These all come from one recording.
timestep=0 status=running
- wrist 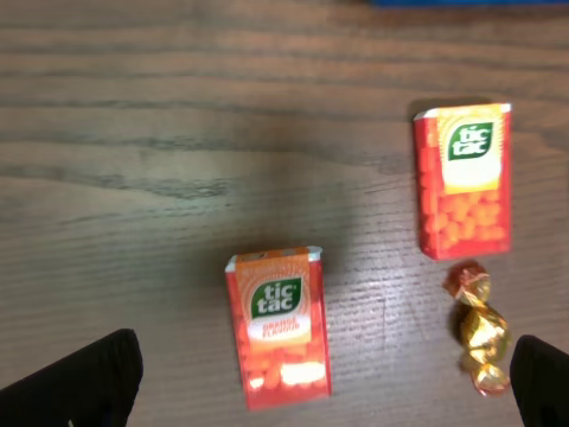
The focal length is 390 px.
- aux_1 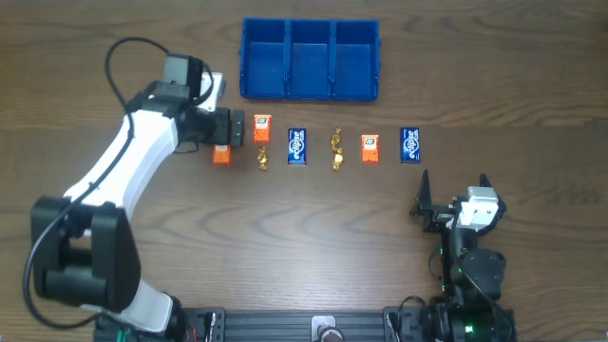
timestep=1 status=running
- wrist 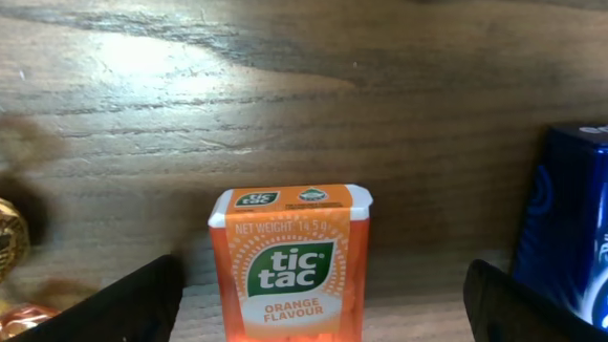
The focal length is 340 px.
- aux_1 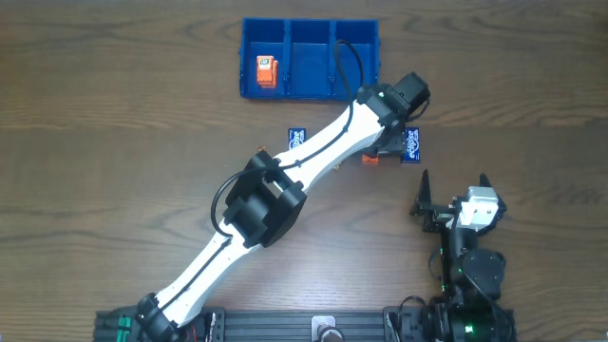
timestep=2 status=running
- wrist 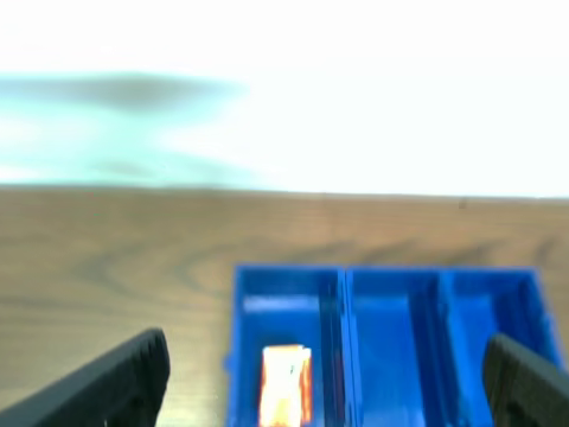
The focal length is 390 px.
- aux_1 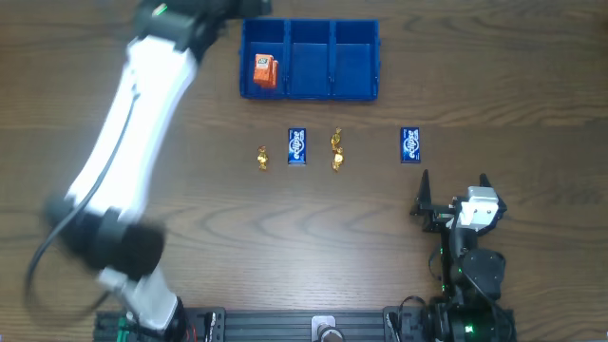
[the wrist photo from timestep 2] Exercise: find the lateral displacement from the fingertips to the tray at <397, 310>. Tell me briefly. 3 inches to the right, approximately.
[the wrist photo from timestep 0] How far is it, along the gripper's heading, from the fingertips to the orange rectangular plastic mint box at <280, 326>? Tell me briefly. Approx. 2 inches.
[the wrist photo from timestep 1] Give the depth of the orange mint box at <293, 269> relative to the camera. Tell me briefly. I'd estimate 3 inches.
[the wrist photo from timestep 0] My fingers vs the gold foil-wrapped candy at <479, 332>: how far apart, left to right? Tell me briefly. For the gold foil-wrapped candy at <479, 332>: 3 inches to the right.
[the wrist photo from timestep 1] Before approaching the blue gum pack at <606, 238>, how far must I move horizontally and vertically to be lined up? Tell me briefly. The move is 3 inches to the right and 1 inch up.
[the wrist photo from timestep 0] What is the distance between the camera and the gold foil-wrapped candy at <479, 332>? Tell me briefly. Approximately 7 inches.
